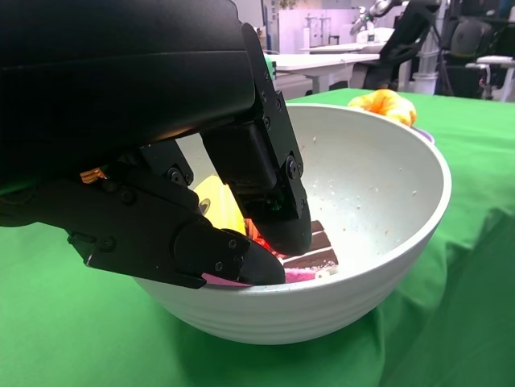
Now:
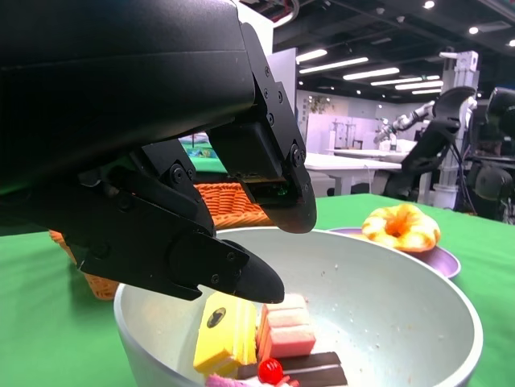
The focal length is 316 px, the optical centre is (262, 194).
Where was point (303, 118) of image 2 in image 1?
[273, 16]
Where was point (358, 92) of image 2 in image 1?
out of view
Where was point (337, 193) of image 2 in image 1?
[315, 92]
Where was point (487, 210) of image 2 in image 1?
[466, 94]
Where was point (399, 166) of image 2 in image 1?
[377, 56]
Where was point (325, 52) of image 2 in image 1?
out of view
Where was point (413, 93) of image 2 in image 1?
out of view
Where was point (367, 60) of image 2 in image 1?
out of view
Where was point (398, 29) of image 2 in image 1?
out of view
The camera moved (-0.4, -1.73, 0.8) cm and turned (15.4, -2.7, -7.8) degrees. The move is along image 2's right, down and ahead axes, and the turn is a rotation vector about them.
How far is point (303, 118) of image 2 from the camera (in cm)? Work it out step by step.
Match in image 1: (273, 16)
Lens distortion: small
Corrected for the turn = (273, 16) rotated by (-15.4, 2.7, 7.8) degrees = (302, 118)
Shift in x = 302 - 303 = -1 px, too small to triangulate
Estimated depth ≈ 553.5 cm
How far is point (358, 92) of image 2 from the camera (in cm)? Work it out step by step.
Match in image 1: out of view, so can't triangulate
Estimated depth ≈ 533.6 cm
